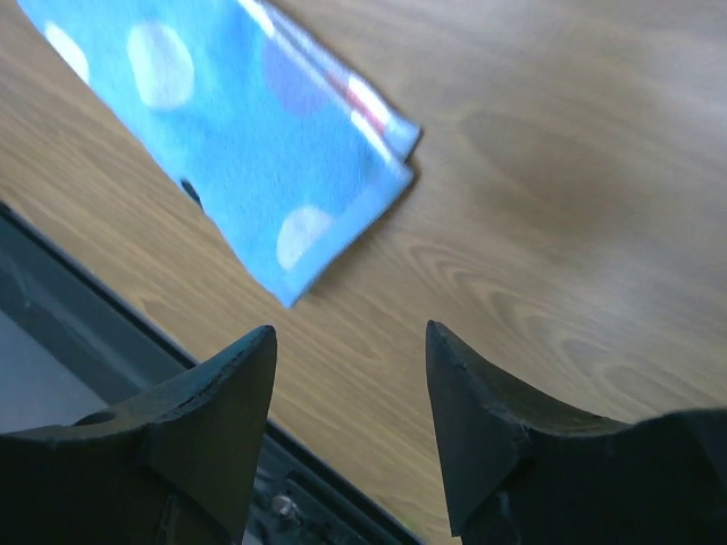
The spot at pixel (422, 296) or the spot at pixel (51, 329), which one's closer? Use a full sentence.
Between the spot at pixel (51, 329) and the spot at pixel (422, 296), the lens is nearest to the spot at pixel (422, 296).
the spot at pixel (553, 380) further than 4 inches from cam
yes
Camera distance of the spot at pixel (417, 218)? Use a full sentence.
Along the camera's viewing axis, the spot at pixel (417, 218) is 9.1 inches out.
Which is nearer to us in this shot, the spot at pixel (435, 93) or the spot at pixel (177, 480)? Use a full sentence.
Of the spot at pixel (435, 93) and the spot at pixel (177, 480), the lower depth value goes to the spot at pixel (177, 480).
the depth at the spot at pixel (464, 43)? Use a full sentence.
From the lens, the spot at pixel (464, 43) is about 7.6 inches away.
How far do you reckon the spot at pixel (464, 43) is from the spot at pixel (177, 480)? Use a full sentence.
The straight-line distance between the spot at pixel (464, 43) and the spot at pixel (177, 480) is 7.6 inches.
